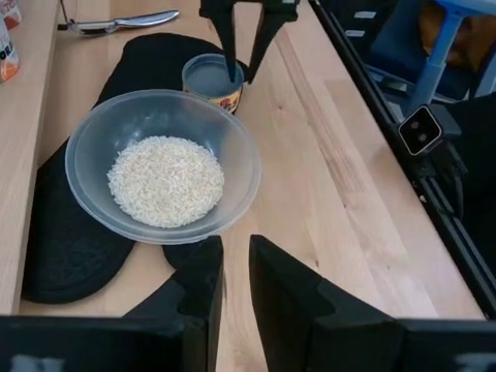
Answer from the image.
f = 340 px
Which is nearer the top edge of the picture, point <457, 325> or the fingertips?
The fingertips.
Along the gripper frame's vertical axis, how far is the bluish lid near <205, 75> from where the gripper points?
Up 0.048 metres.
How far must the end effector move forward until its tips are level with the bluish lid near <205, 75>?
0.279 metres.
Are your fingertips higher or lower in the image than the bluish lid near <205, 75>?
Lower.
